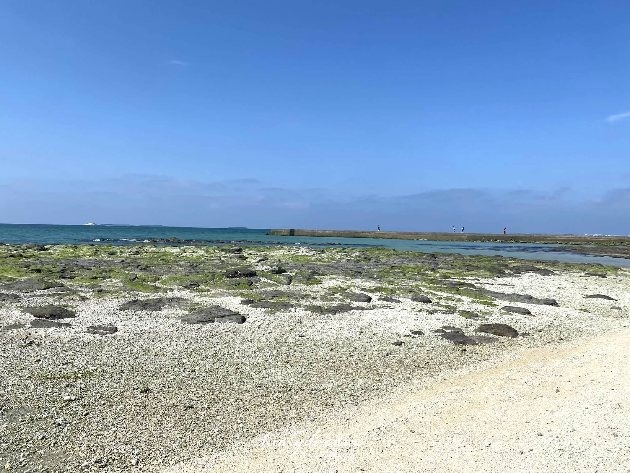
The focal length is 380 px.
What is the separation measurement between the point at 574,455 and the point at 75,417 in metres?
6.81

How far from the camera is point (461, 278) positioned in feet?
67.9

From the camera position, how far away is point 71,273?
1842 centimetres

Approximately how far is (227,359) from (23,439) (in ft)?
12.3

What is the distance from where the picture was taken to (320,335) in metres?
10.1

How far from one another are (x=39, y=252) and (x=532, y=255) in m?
47.2

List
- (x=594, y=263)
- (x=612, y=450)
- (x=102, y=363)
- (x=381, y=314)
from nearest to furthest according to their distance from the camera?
1. (x=612, y=450)
2. (x=102, y=363)
3. (x=381, y=314)
4. (x=594, y=263)

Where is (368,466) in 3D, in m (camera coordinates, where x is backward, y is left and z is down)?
(-4.64, -0.65, 2.80)

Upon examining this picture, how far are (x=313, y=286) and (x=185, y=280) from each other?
5889 millimetres

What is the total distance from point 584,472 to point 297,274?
1665 cm

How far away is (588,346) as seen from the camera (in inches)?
362

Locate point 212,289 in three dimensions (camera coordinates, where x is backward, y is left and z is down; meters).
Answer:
(-15.84, 4.27, 2.21)

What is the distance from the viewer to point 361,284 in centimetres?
1808

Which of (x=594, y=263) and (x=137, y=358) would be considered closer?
(x=137, y=358)

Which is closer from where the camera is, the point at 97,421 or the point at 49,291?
the point at 97,421

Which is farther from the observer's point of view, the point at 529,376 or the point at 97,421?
the point at 529,376

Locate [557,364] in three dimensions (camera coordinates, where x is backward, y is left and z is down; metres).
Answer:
(-8.03, -5.10, 2.68)

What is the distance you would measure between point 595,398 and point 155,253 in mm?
30927

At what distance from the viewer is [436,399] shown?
642 cm

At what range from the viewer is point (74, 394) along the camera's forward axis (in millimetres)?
6320

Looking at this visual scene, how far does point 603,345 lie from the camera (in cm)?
914

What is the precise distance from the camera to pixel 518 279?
20859mm

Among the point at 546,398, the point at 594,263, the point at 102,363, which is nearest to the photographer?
the point at 546,398
